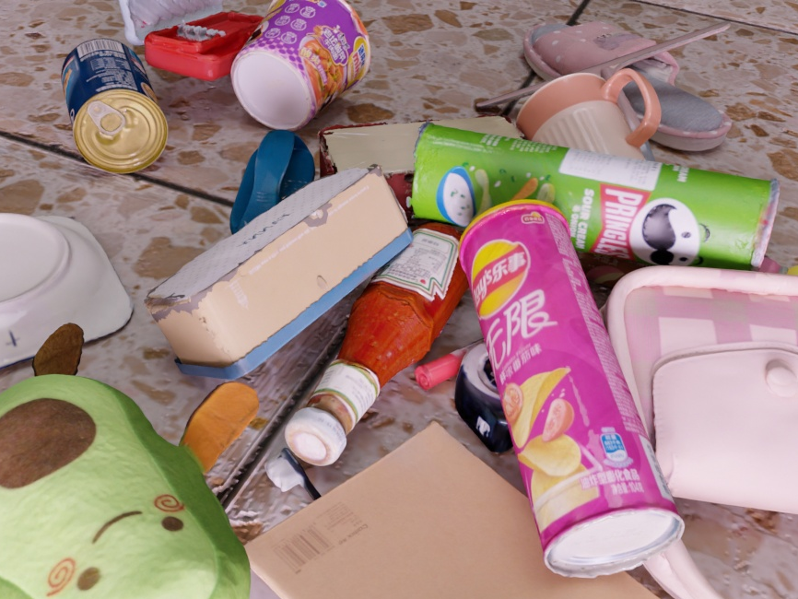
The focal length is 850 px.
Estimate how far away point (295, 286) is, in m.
0.512
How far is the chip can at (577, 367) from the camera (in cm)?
46.9
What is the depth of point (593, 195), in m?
0.538
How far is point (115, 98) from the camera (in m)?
0.691
